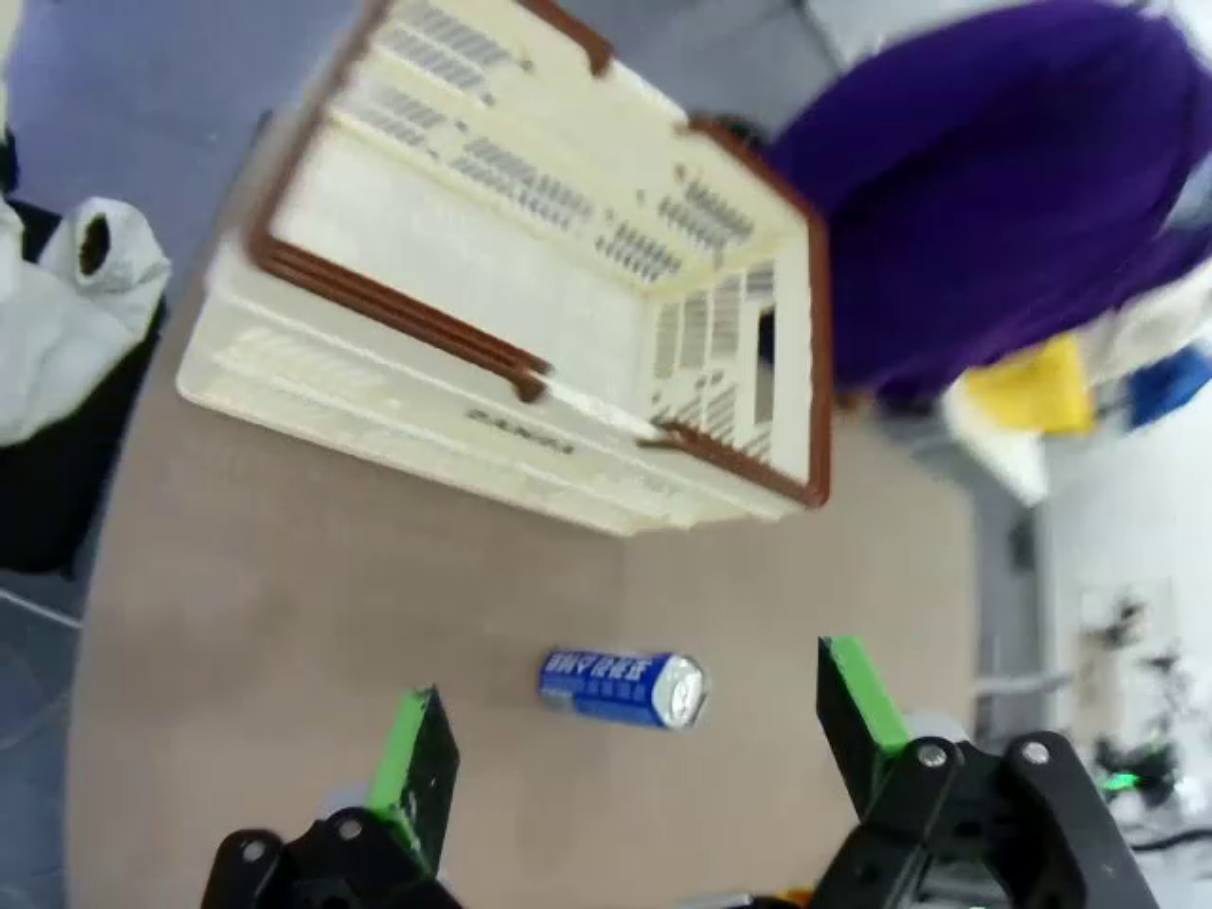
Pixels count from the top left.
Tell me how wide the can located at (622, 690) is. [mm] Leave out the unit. 47
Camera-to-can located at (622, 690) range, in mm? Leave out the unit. 434
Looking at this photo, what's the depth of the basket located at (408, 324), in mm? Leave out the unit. 264
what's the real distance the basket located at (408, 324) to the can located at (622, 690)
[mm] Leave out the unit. 276
